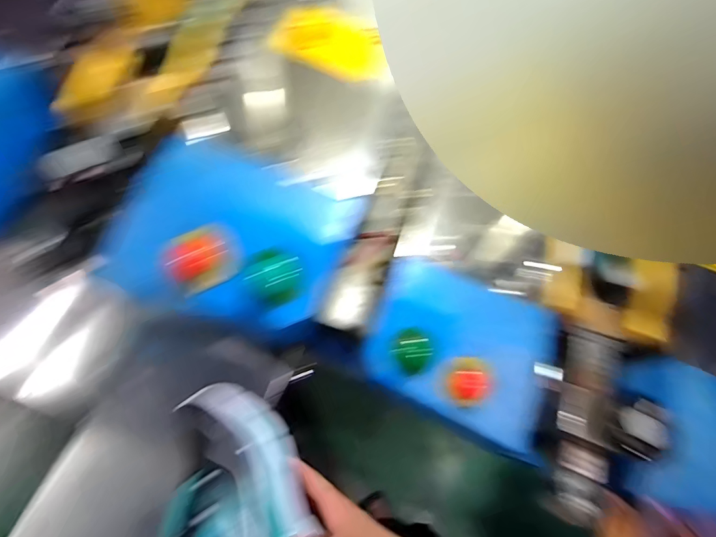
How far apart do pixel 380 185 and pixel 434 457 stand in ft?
4.10

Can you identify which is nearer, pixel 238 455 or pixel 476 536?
pixel 238 455

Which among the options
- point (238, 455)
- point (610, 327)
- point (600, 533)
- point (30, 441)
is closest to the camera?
point (238, 455)

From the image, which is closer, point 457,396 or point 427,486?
point 457,396

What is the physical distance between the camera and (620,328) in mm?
554

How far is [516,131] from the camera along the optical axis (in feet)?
2.22

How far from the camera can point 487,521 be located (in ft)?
4.43

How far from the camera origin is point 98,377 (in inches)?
28.57

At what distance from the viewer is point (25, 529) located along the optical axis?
1.938ft

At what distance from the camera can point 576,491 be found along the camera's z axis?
1.520 ft

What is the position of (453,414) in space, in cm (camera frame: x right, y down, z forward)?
(11.6, 17.6, 48.1)

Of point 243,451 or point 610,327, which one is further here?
point 610,327

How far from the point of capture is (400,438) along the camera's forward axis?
1431 mm

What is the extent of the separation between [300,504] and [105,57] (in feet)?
1.75

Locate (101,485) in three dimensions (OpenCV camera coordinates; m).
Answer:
(-0.422, 0.359, 0.682)

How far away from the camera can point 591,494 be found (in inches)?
18.27

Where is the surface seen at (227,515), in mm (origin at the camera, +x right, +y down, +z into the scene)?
(-118, 225, 371)

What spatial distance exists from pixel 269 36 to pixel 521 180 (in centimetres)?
48.4

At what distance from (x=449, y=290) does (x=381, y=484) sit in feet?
3.81

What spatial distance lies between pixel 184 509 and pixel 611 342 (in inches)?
21.33

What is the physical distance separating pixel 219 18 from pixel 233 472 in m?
0.52

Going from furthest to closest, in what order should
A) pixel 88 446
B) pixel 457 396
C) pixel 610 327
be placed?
pixel 88 446 > pixel 610 327 > pixel 457 396

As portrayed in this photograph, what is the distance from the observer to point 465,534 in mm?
1349
